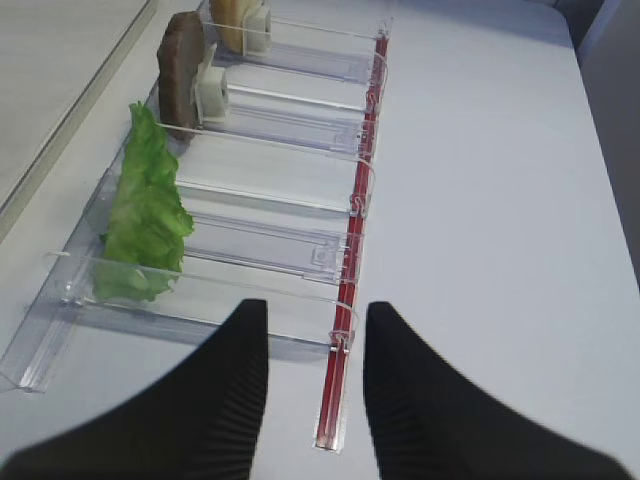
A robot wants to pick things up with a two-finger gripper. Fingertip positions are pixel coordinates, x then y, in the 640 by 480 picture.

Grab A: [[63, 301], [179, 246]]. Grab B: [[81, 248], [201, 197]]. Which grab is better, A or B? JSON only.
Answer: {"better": "B", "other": "finger_hits_object"}

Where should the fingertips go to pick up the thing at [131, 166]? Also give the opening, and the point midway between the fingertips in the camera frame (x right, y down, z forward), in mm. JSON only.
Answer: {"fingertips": [[101, 193], [201, 164]], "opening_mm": 56, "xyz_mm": [-96, -26, 278]}

